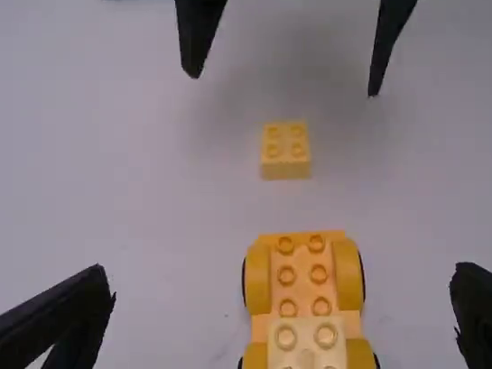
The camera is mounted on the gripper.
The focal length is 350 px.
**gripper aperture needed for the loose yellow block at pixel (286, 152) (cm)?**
3.2 centimetres

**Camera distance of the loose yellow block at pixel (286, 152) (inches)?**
9.0 inches

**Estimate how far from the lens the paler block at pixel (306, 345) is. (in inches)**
5.6 inches

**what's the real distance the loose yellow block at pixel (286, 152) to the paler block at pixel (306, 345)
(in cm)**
11.7 centimetres

